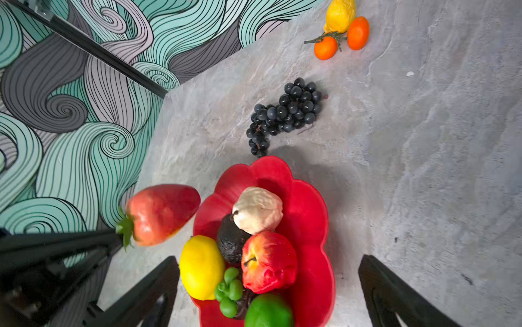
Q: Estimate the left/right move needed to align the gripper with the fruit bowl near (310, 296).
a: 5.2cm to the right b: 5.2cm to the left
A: a
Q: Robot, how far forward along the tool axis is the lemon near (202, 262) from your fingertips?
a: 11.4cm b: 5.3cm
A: a
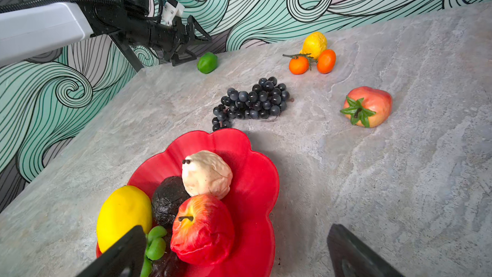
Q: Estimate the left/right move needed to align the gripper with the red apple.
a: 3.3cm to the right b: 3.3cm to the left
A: b
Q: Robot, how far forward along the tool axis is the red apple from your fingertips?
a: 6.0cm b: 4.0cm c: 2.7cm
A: a
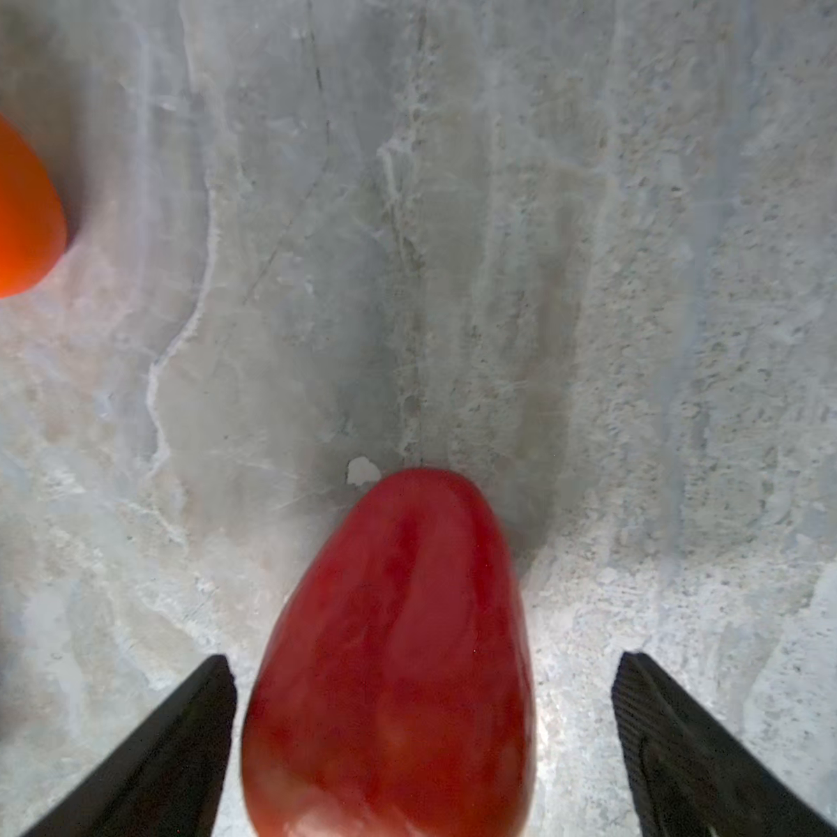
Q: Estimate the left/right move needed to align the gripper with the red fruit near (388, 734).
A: 0.5cm to the left
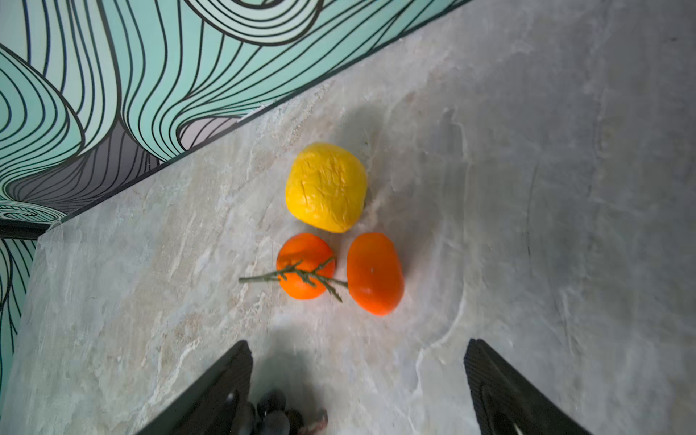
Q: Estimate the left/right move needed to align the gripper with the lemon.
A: 1.7cm to the left
